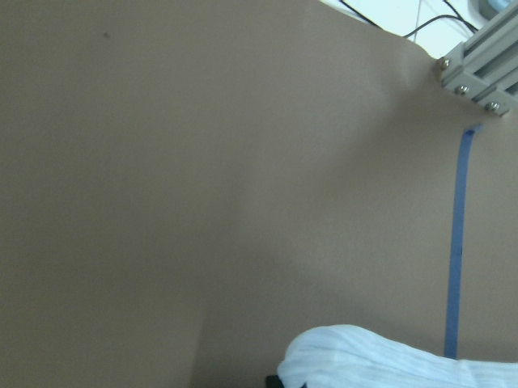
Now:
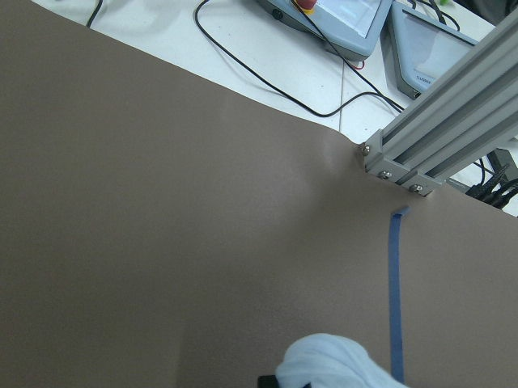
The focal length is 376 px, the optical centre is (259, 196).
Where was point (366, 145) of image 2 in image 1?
[445, 59]
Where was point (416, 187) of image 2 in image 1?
[492, 106]
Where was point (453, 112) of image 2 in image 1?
out of view
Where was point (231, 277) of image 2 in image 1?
[309, 171]
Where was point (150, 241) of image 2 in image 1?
[239, 133]
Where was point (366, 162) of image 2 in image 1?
[443, 77]
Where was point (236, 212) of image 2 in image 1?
[314, 115]
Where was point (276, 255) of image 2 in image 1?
[349, 156]
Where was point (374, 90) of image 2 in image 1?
[453, 13]
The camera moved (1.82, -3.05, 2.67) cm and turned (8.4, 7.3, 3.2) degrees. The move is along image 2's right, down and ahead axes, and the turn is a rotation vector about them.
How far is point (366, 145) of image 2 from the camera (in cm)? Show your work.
Same point in image 1: (445, 59)
Lens distortion: small
With the camera's turn undone = (445, 59) rotated by (-8.4, -7.3, -3.2) degrees = (377, 116)
Parallax in y = 116 - 145 = -29 px
Pixels from centre = 116 - 196 = -80 px
Depth = (focal length * move down - pixels from centre * move ahead) / parallax = (376 * (-3.05) - (-80) * 2.67) / (-29) = (-1146.8 - (-213.6)) / (-29) = -933.2 / (-29) = 32.2 cm
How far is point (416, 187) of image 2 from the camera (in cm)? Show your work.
Same point in image 1: (492, 106)
Lens distortion: small
With the camera's turn undone = (492, 106) rotated by (-8.4, -7.3, -3.2) degrees = (422, 156)
Parallax in y = 156 - 187 = -31 px
Pixels from centre = 156 - 196 = -40 px
Depth = (focal length * move down - pixels from centre * move ahead) / parallax = (376 * (-3.05) - (-40) * 2.67) / (-31) = (-1146.8 - (-106.8)) / (-31) = -1040 / (-31) = 33.5 cm
